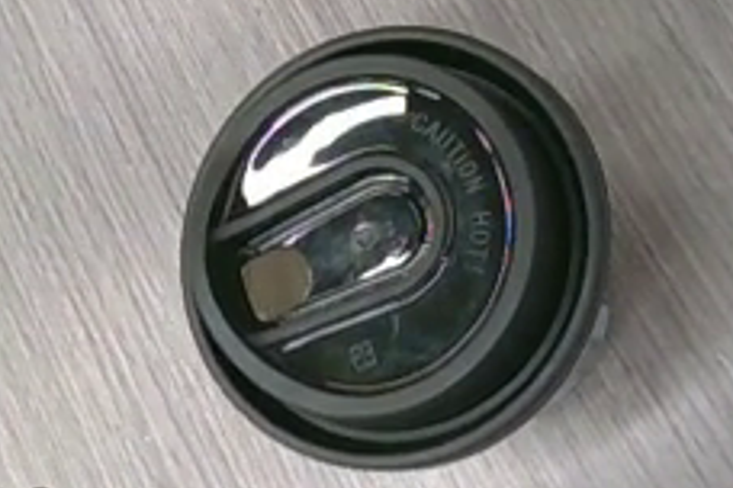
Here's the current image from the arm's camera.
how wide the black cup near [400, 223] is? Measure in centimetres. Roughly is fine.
Approx. 8cm
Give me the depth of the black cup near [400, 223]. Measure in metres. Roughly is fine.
Approx. 0.24m
